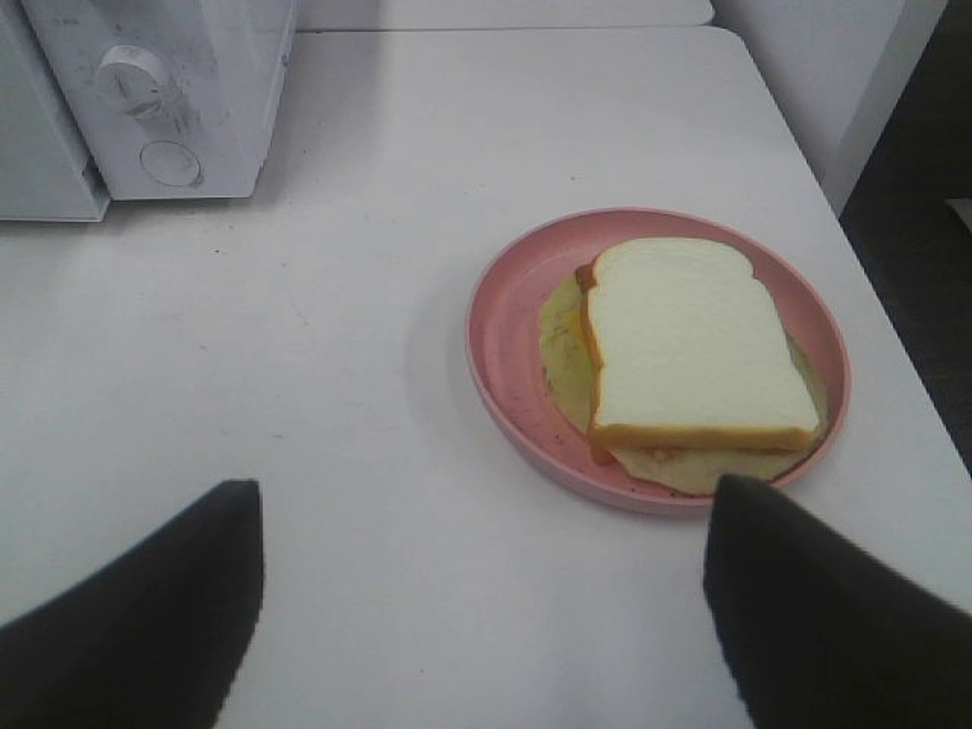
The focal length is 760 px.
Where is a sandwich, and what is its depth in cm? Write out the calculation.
Location: (670, 357)
Endpoints: (578, 429), (776, 313)
Apparent span = √((776 - 578)² + (429 - 313)²) = 229 px
Physical span ≈ 12.0 cm
Depth = focal length · physical span / apparent span = 760 · 12.0 / 229 = 39.8 cm
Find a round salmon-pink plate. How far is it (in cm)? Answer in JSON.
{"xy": [518, 281], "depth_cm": 46.0}
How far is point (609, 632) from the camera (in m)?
0.34
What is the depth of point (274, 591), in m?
0.35
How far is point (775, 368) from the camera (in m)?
0.38
